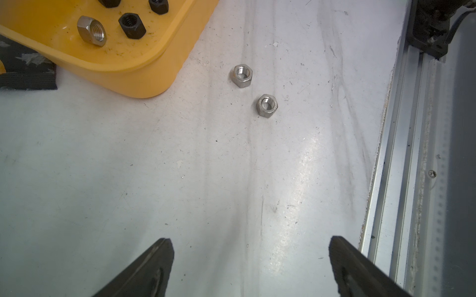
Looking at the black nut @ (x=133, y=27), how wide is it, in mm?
23 mm.
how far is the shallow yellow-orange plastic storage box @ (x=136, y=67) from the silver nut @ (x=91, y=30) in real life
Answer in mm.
108 mm.
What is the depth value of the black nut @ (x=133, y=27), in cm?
19.0 cm.
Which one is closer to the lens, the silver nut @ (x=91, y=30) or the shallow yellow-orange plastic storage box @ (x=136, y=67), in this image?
The shallow yellow-orange plastic storage box.
